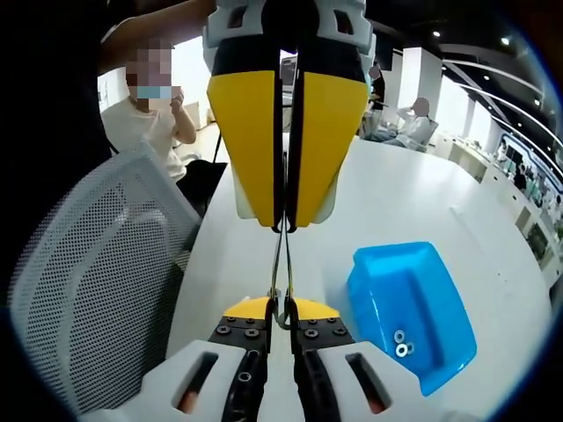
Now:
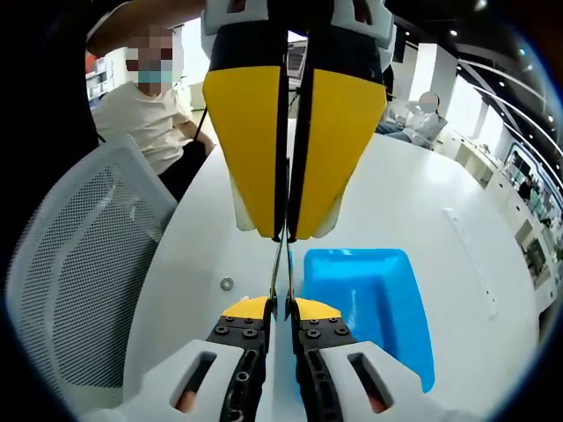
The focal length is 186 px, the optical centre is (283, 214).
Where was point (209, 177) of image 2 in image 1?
[230, 191]
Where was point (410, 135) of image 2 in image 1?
[404, 141]
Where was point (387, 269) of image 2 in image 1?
[417, 262]
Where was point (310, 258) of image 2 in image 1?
[360, 256]
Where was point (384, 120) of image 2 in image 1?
[376, 129]
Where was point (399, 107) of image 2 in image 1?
[390, 115]
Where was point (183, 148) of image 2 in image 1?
[186, 166]
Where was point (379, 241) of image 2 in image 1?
[402, 240]
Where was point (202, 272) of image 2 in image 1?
[244, 286]
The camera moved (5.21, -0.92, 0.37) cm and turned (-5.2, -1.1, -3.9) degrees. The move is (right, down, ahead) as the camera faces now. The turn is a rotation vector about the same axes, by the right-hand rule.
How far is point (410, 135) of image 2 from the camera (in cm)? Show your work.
In image 1: (404, 141)
Lens distortion: too large to triangulate
Depth ≈ 144.7 cm
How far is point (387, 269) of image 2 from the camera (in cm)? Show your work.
In image 1: (417, 262)
Lens distortion: too large to triangulate
Depth ≈ 19.3 cm
